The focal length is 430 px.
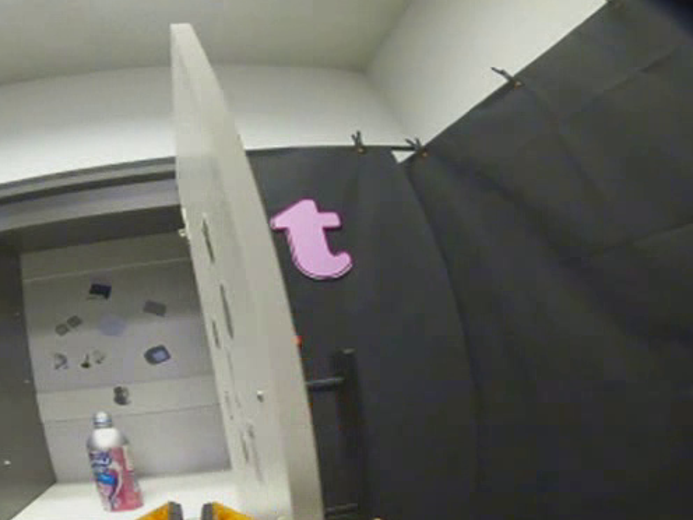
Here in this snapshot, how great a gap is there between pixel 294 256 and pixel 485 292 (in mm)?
613

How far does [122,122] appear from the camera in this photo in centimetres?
129.3

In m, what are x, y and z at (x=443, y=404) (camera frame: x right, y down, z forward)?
(0.328, 0.463, 1.209)

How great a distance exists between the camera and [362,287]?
1248 millimetres

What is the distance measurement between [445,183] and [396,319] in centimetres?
56.4

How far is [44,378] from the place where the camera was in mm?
720

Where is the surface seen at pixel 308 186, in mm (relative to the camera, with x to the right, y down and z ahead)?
(-105, -261, 1317)

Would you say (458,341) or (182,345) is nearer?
(182,345)

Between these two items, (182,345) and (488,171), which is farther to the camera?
(488,171)

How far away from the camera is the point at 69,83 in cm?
125.2

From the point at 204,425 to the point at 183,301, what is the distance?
33.3 cm

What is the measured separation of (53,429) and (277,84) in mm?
1673

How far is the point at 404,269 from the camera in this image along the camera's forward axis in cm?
131.5

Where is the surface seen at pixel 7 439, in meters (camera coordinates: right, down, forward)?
(-0.558, 0.331, 0.478)

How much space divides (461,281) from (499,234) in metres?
0.230

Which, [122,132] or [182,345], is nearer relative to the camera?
[182,345]

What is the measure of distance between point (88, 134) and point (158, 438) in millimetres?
1154

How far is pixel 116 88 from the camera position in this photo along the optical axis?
4.411ft

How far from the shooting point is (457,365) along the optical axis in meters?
1.268

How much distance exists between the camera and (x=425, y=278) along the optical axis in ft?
4.360

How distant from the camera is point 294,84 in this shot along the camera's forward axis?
170.5 centimetres
